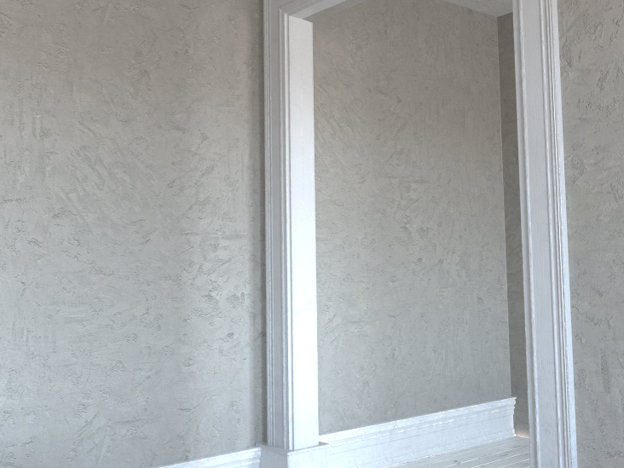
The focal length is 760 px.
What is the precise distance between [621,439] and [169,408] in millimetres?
2290

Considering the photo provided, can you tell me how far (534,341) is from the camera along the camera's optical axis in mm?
3003

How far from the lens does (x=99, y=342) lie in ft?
12.6

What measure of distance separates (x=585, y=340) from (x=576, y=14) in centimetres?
125

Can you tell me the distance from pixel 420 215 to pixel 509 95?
1372 millimetres

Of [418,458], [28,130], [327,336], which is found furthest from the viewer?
[418,458]

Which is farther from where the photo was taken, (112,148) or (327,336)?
(327,336)

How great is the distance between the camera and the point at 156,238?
4.05m

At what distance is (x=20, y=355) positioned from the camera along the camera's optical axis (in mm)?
3577

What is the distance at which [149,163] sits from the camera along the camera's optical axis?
13.2ft

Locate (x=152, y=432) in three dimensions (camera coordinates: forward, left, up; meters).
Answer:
(3.99, 0.84, -1.04)

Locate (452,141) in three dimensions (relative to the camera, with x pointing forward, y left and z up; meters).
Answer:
(5.63, -1.05, 0.70)

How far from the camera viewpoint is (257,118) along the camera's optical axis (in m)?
4.50

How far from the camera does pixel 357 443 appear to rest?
4.87 m

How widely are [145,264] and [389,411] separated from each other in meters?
2.04

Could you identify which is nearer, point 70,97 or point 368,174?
point 70,97

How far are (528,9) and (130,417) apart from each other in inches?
108

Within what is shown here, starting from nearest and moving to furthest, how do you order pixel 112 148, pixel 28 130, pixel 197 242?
pixel 28 130 < pixel 112 148 < pixel 197 242

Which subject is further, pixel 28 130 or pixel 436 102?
pixel 436 102

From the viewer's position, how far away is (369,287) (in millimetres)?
5028

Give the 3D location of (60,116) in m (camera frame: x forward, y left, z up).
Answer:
(3.73, 1.26, 0.59)

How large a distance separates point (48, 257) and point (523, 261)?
223 centimetres

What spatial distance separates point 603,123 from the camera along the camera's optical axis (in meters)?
2.81
